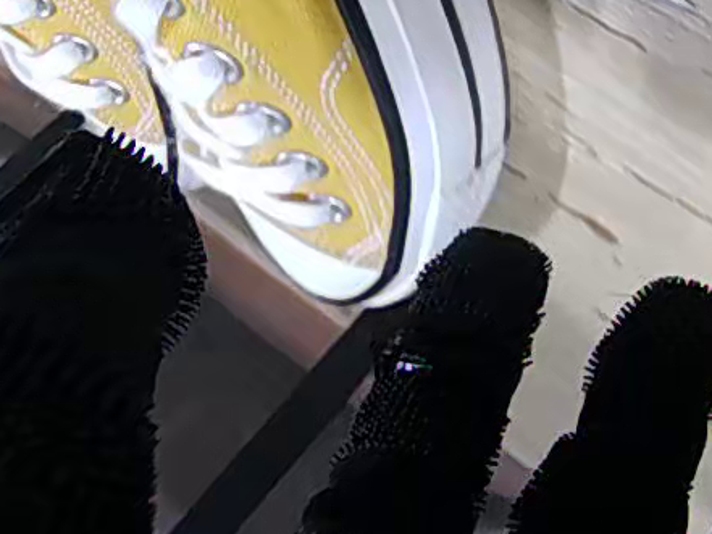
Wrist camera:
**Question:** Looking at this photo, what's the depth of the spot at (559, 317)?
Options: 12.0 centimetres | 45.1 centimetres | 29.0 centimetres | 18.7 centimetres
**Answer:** 29.0 centimetres

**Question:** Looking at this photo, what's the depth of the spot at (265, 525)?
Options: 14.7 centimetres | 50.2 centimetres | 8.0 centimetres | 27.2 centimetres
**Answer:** 27.2 centimetres

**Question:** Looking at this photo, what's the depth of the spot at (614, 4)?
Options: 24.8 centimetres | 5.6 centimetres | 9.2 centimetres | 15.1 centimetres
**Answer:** 15.1 centimetres

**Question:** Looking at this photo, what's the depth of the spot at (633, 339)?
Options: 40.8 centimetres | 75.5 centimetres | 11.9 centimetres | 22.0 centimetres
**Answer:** 11.9 centimetres

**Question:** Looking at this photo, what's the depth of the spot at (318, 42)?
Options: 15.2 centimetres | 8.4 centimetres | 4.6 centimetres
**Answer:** 15.2 centimetres

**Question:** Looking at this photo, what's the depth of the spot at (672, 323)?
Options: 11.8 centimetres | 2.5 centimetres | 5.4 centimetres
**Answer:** 11.8 centimetres

